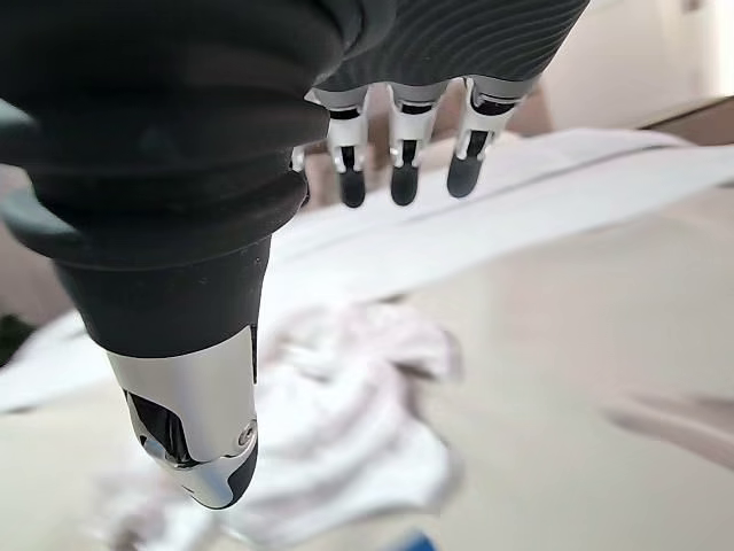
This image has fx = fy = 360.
Could you estimate how far the spot at <327, 356> is from the camera? Give it in m. approx. 0.28 metres
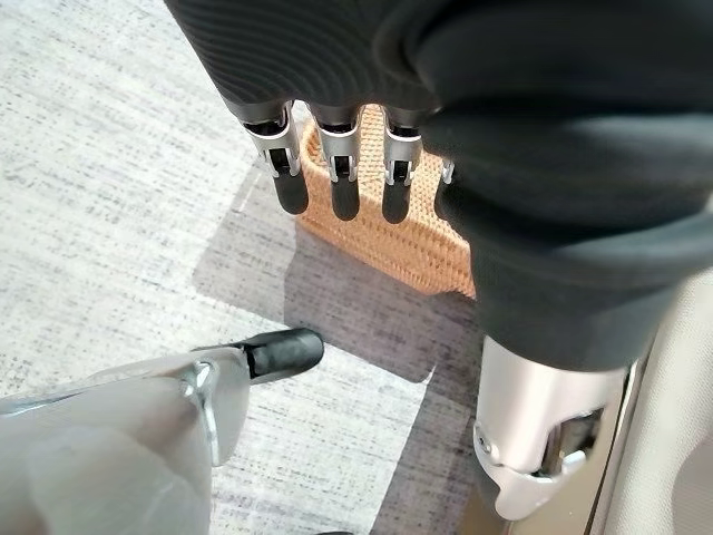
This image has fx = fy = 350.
Could you estimate how far the spot at <498, 412> is from the camera? Give it in m. approx. 0.08 metres
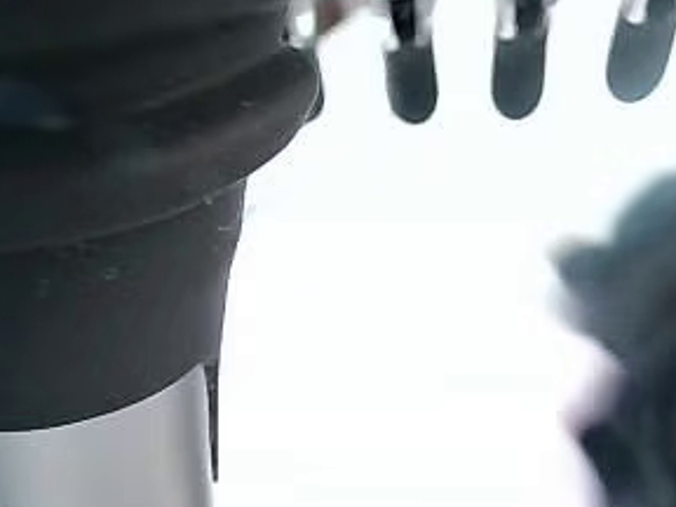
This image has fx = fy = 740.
Could you estimate how far the spot at <177, 470> is from the camera? Give it in m. approx. 0.08 metres
